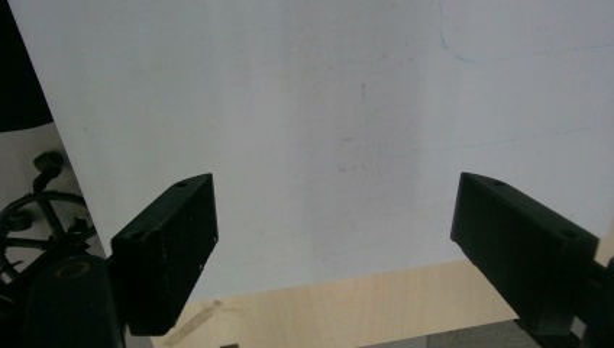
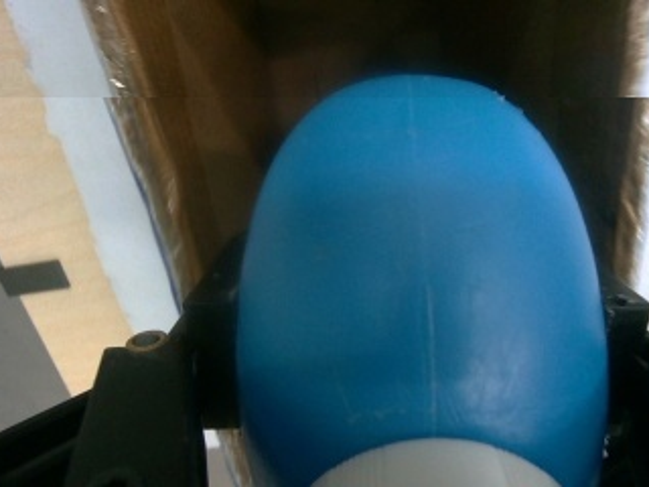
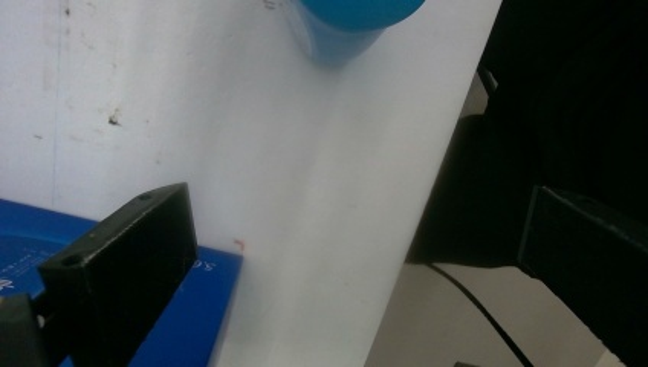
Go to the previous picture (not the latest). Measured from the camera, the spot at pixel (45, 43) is 23.8 cm away.
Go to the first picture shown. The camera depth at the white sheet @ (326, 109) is 25.5 cm.
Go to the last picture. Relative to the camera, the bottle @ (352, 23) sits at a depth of 10.3 cm.
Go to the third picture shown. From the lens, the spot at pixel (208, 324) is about 20.3 cm away.
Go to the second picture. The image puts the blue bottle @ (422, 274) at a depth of 6.6 cm.
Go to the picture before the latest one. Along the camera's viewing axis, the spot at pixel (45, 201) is 28.4 cm out.
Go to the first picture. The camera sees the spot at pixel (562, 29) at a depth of 25.4 cm.
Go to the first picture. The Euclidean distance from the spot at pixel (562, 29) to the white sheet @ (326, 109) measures 20.3 cm.
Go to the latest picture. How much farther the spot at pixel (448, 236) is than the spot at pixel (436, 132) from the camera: 12.8 cm.
